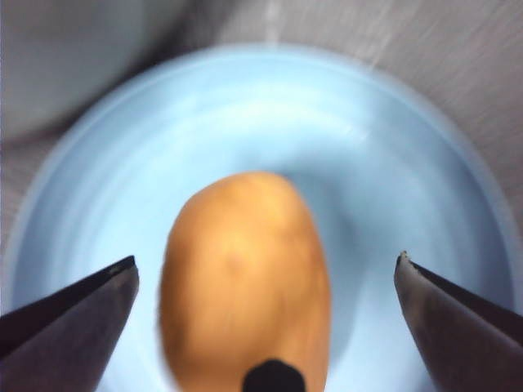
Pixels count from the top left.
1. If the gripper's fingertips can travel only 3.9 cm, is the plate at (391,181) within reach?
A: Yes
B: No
B
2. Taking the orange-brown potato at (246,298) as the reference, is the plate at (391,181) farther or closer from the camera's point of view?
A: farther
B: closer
A
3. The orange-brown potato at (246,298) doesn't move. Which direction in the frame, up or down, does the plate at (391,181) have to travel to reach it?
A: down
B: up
A
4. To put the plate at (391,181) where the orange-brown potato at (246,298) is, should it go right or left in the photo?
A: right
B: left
B
